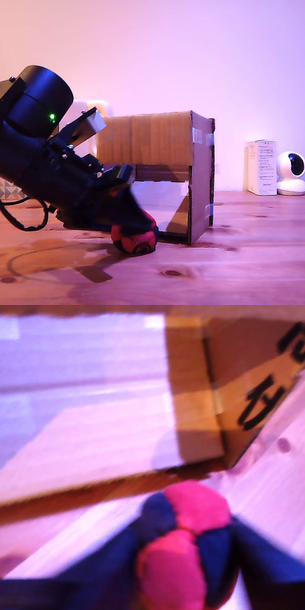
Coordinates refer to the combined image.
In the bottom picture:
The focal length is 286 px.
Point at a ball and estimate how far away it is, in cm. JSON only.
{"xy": [187, 553], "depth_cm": 8.8}
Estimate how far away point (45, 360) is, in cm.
14.1
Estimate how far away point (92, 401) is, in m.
0.15
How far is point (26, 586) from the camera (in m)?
0.06
